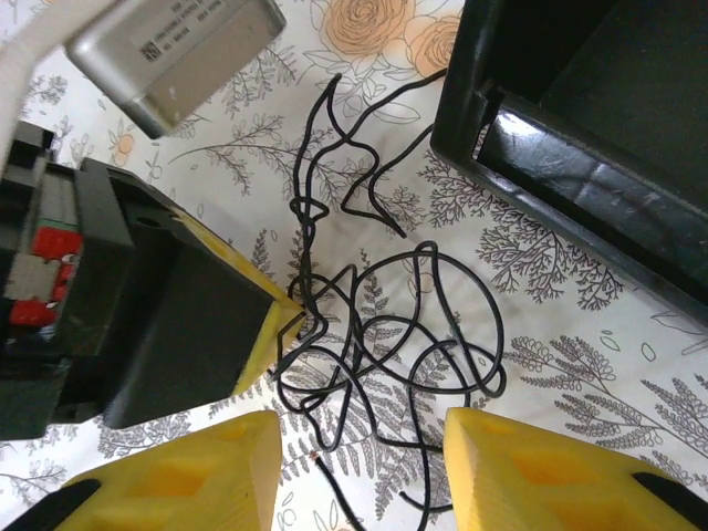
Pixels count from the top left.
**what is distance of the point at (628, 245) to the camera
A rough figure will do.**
About 11 centimeters.

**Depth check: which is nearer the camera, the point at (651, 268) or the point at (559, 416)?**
That's the point at (651, 268).

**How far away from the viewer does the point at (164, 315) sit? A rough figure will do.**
Roughly 11 centimeters.

